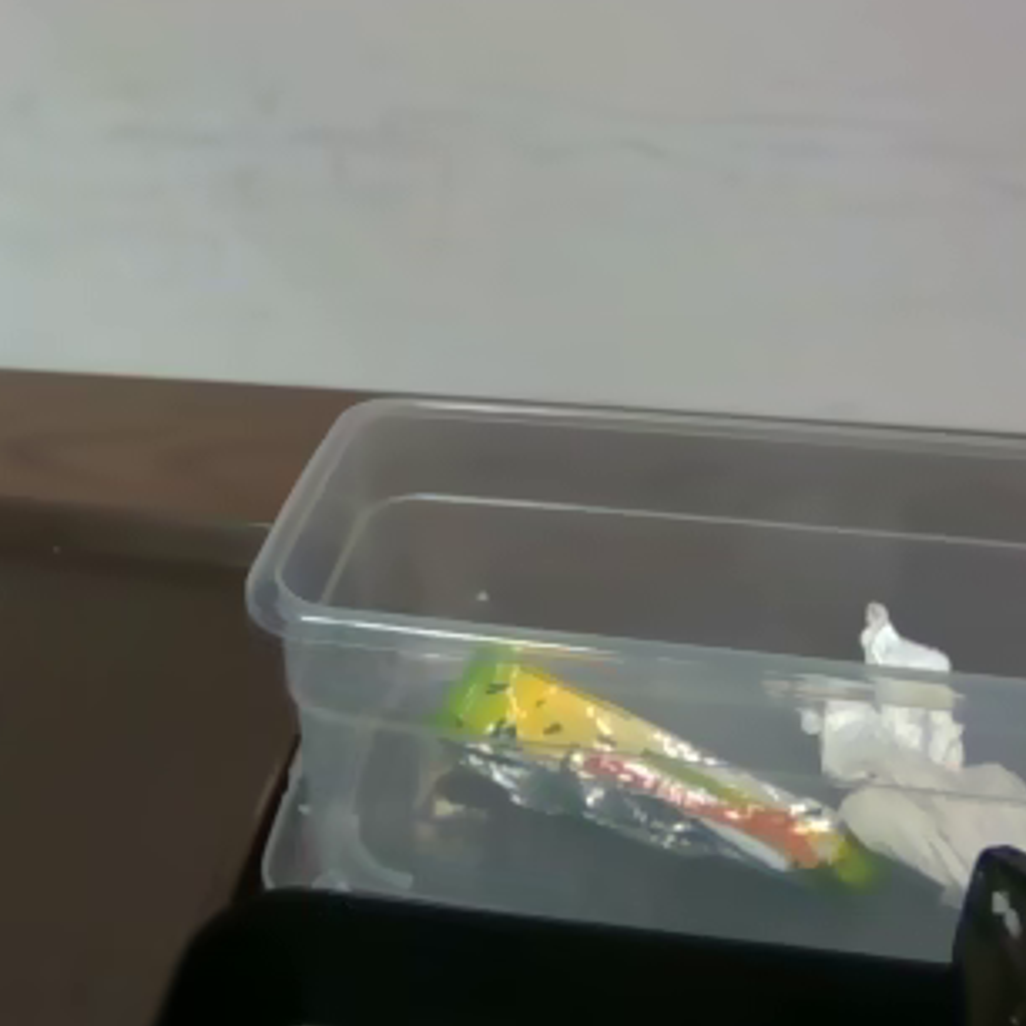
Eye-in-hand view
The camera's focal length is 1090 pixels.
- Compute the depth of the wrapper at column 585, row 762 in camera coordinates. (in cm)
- 28.4 cm
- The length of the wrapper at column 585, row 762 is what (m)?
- 0.103 m
